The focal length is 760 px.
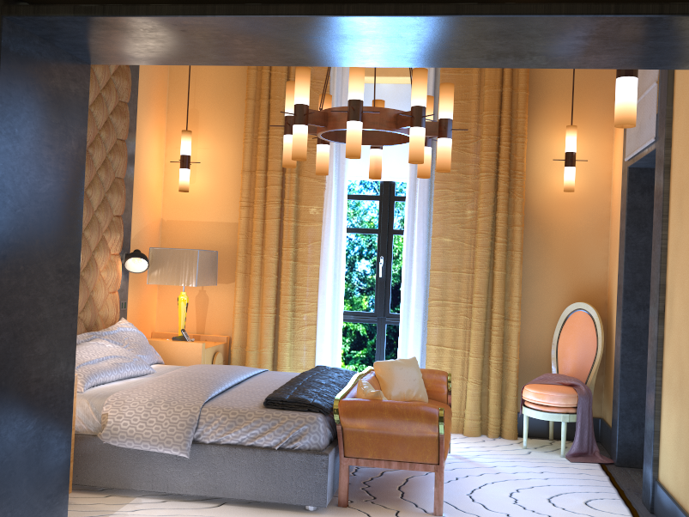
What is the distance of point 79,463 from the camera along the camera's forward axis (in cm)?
432

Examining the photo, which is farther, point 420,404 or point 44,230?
point 420,404

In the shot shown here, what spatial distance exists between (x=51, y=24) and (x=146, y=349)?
3.48m

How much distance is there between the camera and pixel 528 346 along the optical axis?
20.8 ft

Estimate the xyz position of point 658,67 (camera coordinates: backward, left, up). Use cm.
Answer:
(-267, -112, 68)

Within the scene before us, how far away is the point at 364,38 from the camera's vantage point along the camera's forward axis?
2.52 metres

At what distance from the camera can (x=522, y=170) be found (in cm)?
617

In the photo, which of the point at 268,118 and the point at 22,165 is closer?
the point at 22,165

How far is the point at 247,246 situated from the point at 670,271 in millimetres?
3547

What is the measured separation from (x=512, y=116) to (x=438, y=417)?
3.06 meters

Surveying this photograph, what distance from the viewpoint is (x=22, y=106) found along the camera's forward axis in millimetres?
2629

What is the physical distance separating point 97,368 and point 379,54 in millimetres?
2984

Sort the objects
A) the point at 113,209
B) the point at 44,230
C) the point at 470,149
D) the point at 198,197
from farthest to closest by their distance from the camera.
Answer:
the point at 198,197 → the point at 470,149 → the point at 113,209 → the point at 44,230

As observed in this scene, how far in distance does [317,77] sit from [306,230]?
1.31 meters

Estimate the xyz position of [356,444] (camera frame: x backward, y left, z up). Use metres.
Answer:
(-4.24, -0.07, -1.03)

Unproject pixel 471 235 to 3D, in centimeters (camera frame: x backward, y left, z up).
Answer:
(-629, -105, 19)

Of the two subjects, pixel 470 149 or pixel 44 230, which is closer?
pixel 44 230

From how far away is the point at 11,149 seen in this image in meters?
2.58

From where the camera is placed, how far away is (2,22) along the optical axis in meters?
2.50

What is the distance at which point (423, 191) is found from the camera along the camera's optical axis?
6347 millimetres

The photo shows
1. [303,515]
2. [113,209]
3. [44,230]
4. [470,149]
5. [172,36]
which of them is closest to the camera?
[172,36]

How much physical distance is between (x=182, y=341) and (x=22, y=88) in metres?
3.74

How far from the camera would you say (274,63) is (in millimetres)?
2905
